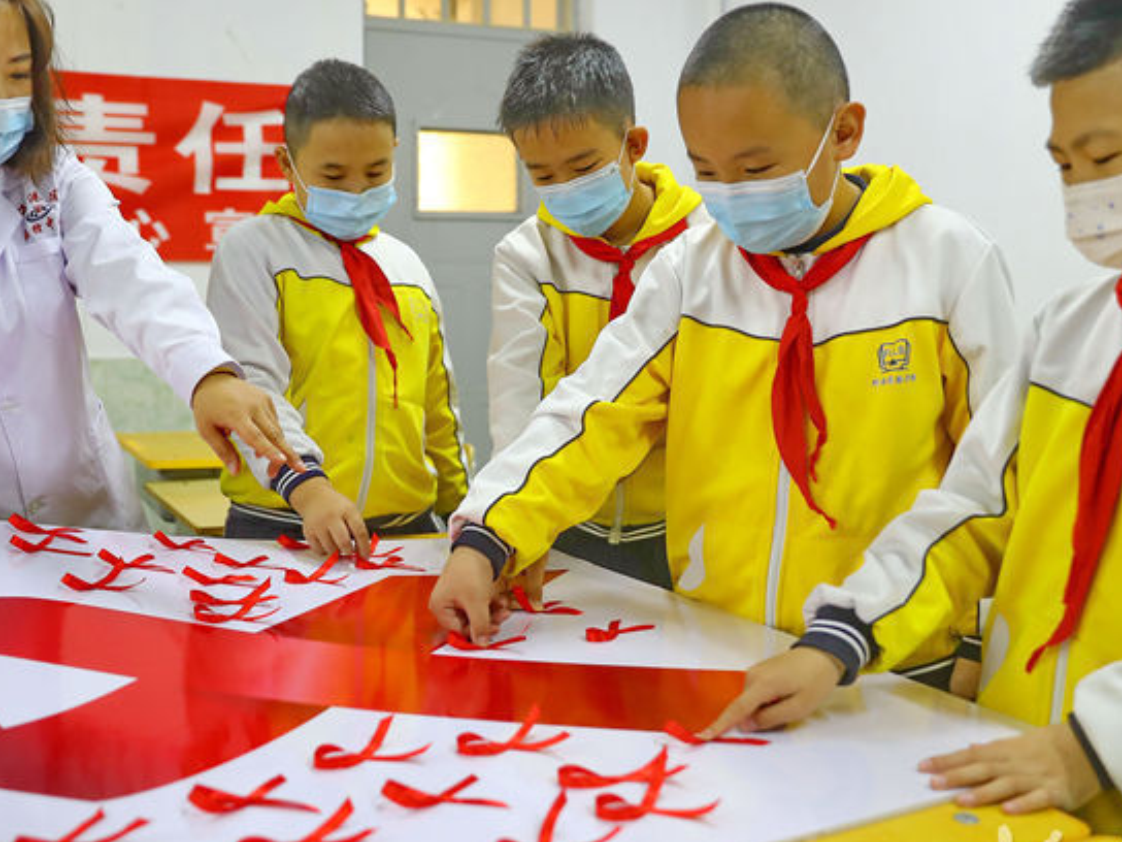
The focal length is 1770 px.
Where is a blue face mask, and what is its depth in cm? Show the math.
Pixel: (768, 207)
Edges: (716, 223), (828, 197)
Span in the image = √((828 − 716)² + (223 − 197)²) = 115 px
Real span ≈ 10.3 cm
Distance = focal length × real span ÷ span in the image = 1770 × 10.3 ÷ 115 = 158.5 cm
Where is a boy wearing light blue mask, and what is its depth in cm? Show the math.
Pixel: (768, 351)
Edges: (483, 636), (861, 110)
Span in the image = √((861 − 483)² + (636 − 110)²) = 648 px
Real span ≈ 58.3 cm
Distance = focal length × real span ÷ span in the image = 1770 × 58.3 ÷ 648 = 159.2 cm
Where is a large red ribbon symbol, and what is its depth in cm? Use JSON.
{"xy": [180, 690], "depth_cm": 135.4}
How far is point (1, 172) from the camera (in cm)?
192.2
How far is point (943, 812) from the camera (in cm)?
118.0
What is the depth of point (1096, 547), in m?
1.316
